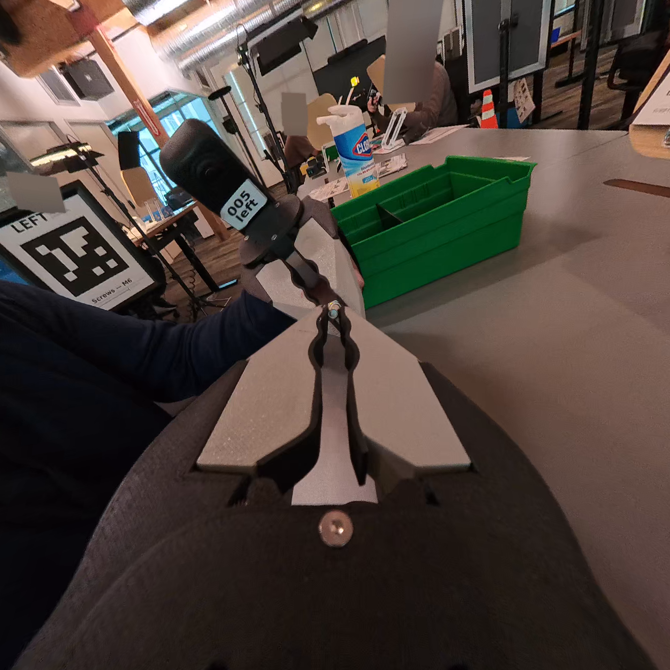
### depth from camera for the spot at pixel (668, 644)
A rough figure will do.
12 centimeters

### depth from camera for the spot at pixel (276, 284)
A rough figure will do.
21 centimeters

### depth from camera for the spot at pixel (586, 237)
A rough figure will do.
35 centimeters

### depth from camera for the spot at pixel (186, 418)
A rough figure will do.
8 centimeters

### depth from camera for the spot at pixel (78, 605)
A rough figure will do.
4 centimeters

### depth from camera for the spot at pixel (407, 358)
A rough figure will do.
10 centimeters

